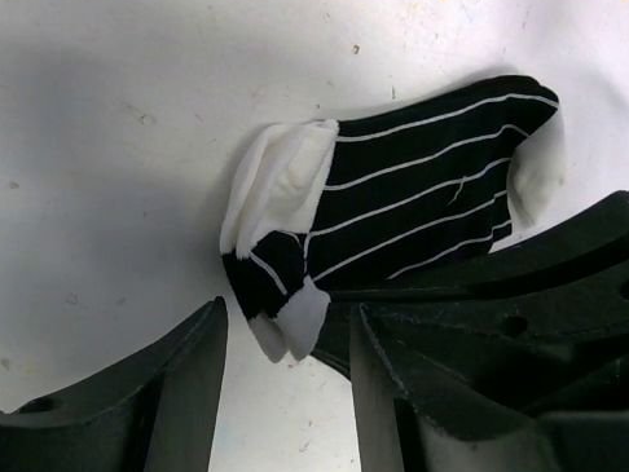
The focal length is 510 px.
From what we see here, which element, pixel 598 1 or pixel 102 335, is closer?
pixel 102 335

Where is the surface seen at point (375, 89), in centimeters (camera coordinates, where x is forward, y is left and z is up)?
(18.4, -2.2, 5.2)

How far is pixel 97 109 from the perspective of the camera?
0.128 m

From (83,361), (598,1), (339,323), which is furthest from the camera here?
(598,1)

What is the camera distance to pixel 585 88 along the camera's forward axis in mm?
280

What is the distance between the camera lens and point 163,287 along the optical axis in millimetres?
160

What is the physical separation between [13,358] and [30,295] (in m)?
0.020

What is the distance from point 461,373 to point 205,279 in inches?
3.54

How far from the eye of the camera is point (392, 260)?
21.3 centimetres

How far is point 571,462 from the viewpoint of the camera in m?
0.032

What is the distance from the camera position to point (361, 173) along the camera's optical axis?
0.186m

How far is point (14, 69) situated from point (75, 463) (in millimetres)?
97

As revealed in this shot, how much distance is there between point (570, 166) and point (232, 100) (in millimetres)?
233

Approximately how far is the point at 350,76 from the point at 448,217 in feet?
0.272

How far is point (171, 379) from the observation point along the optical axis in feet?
0.292

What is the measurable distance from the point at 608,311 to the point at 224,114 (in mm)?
120

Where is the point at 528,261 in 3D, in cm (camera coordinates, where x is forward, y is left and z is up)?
(16.2, -6.8, -0.8)

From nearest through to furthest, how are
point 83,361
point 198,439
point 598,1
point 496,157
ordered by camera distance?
point 198,439
point 83,361
point 496,157
point 598,1

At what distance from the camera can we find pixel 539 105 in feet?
0.723

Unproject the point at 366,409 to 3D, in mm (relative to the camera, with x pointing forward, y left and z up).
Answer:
(106, -11, -37)

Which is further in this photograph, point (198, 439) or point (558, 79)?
point (558, 79)

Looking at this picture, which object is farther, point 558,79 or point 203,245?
point 558,79

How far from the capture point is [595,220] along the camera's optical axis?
6.16 inches
